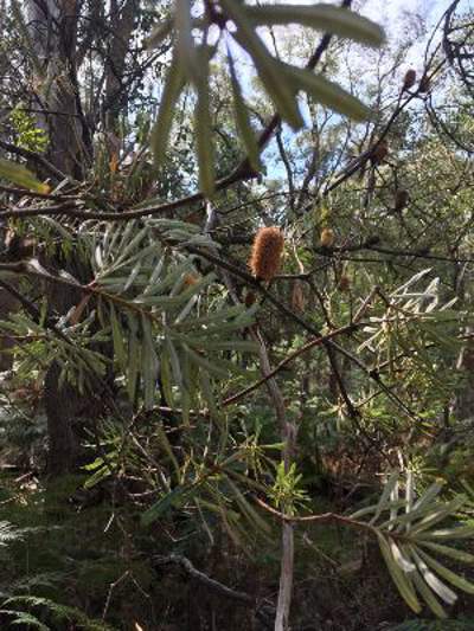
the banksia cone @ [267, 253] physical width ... 0.04 m
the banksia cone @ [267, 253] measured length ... 0.07 m
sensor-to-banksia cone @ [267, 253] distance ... 1.41 m
